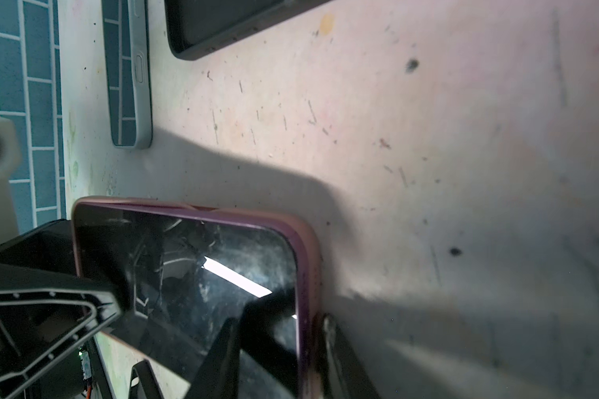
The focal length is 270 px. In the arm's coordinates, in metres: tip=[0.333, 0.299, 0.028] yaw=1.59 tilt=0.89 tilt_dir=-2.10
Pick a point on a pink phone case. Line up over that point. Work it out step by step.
Pink phone case: pixel (306, 258)
Spot straight below the gripper: (273, 330)
Gap right in the image ≈ 0.011 m
Gap up in the image ≈ 0.026 m
Image right, in the arm's axes = (cos(yaw), sin(yaw)) = (cos(1.59), sin(1.59)) = (-0.019, 1.000)
Image up, in the arm's axes = (-sin(yaw), cos(yaw)) = (-1.000, -0.019)
Move = gap right × image right + gap up × image up = 0.011 × (-0.019, 1.000) + 0.026 × (-1.000, -0.019) = (-0.026, 0.011) m
Target = tip + move = (0.333, 0.299) + (-0.026, 0.011) = (0.307, 0.310) m
Distance to move = √((-0.026)² + 0.011²) = 0.028 m
Lined up before the move (within 0.02 m)? 0.028 ≥ 0.02, so no
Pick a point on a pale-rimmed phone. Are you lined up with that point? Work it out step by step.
Pale-rimmed phone: pixel (131, 53)
Spot straight below the gripper: (273, 330)
Gap right in the image ≈ -0.141 m
Gap up in the image ≈ 0.128 m
Image right, in the arm's axes = (cos(yaw), sin(yaw)) = (cos(1.59), sin(1.59)) = (-0.019, 1.000)
Image up, in the arm's axes = (-sin(yaw), cos(yaw)) = (-1.000, -0.019)
Move = gap right × image right + gap up × image up = -0.141 × (-0.019, 1.000) + 0.128 × (-1.000, -0.019) = (-0.125, -0.143) m
Target = tip + move = (0.333, 0.299) + (-0.125, -0.143) = (0.208, 0.156) m
Distance to move = √((-0.125)² + (-0.143)²) = 0.190 m
Lined up (within 0.02 m)? 0.190 ≥ 0.02, so no
